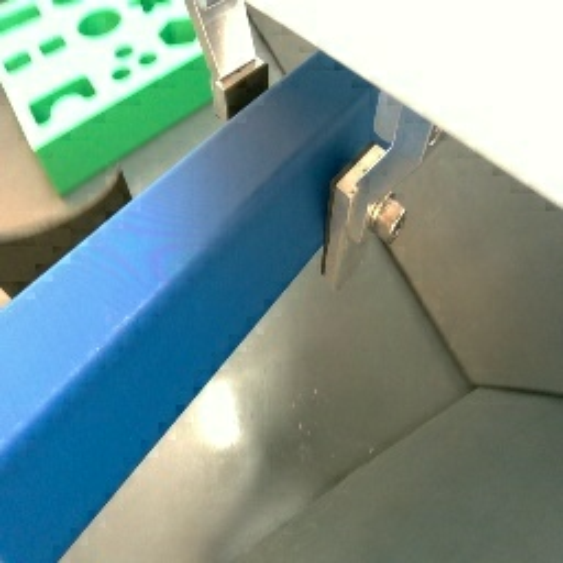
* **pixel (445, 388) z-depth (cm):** 27
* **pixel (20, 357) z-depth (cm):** 8
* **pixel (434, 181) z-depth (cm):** 29
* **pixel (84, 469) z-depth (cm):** 8
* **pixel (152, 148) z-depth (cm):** 39
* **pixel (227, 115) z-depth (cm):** 14
